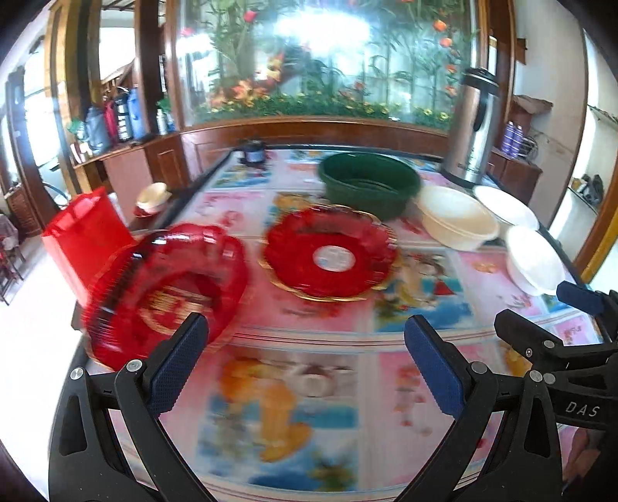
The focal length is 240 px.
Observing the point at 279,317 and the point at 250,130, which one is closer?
the point at 279,317

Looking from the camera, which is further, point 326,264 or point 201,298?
point 326,264

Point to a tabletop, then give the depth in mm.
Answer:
(309, 406), 162 mm

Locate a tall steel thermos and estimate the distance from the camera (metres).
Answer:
(473, 128), 0.376 metres

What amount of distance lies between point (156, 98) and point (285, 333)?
158.6 cm

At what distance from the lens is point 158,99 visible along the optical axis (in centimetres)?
102.6

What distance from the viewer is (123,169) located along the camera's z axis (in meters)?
1.09

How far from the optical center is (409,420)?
5.70 inches

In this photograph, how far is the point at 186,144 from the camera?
1.18 m

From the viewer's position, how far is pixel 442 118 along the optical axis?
107.6 centimetres

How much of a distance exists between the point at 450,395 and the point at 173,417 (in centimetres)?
20.3

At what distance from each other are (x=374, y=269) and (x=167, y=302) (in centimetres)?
23.5

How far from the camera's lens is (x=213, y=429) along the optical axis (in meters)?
0.14

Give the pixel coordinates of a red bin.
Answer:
(83, 236)

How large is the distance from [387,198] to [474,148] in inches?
13.88

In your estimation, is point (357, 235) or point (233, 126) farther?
point (233, 126)

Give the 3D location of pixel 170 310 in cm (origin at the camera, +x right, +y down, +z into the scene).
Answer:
(-14.4, 6.1, 21.8)

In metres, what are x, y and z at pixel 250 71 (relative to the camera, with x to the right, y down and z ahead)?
(-0.293, -0.956, 0.967)

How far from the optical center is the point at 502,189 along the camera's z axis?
49.6 centimetres

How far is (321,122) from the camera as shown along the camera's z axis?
111.4 centimetres
